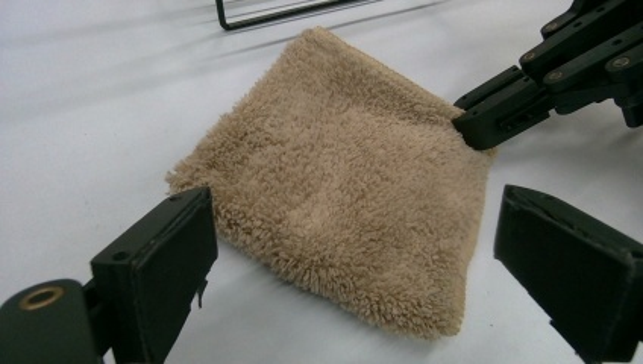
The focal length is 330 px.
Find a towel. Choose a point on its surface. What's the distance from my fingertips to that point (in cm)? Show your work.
Where the fingertips would meet: pixel (349, 204), depth ≈ 11.4 cm
Towel: pixel (326, 144), depth ≈ 16.1 cm
Forward = object depth - fingertip depth = 16.1 - 11.4 = 4.7 cm
Right of the fingertips ≈ -0.7 cm
Down from the fingertips ≈ -2.6 cm
Distance = sqrt(forward^2 + right^2 + down^2) = sqrt(4.7^2 + (-0.7)^2 + (-2.6)^2) = 5.4 cm
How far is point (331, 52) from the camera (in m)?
0.184
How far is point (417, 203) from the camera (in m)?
0.149
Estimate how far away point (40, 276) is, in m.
0.124
